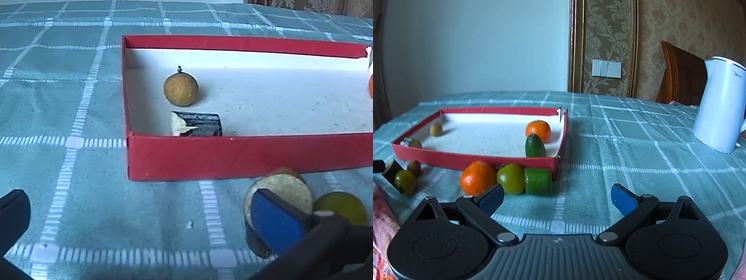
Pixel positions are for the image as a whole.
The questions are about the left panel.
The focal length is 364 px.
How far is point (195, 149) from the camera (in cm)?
20.7
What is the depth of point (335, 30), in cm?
58.8
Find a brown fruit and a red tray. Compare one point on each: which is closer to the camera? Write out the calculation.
Brown fruit: at (181, 87), depth ≈ 29.1 cm
Red tray: at (249, 156), depth ≈ 21.2 cm
Comparison: 21.2 < 29.1
Closer: red tray
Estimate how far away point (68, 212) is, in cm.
19.8
